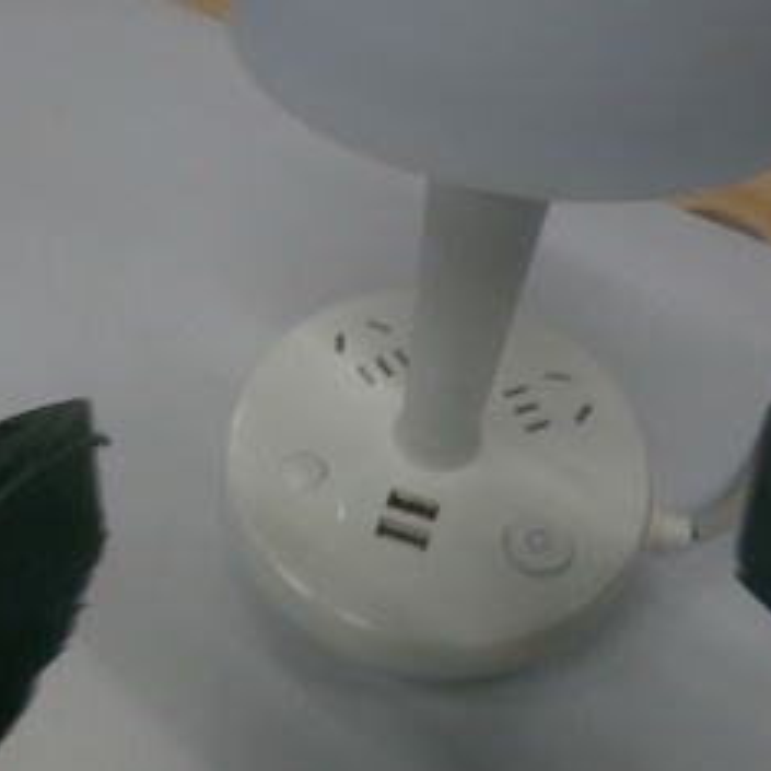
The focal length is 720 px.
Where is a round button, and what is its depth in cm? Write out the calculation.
Pixel: (539, 542)
Edges: (506, 546), (572, 546)
Span in pixels = 572 - 506 = 66 px
Real span ~ 1.6 cm
Distance = focal length * real span / span in pixels = 720 * 1.6 / 66 = 17.5 cm
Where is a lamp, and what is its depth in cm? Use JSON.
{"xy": [437, 464], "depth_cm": 18.8}
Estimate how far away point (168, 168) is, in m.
0.312
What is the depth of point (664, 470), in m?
0.226
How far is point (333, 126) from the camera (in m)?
0.089
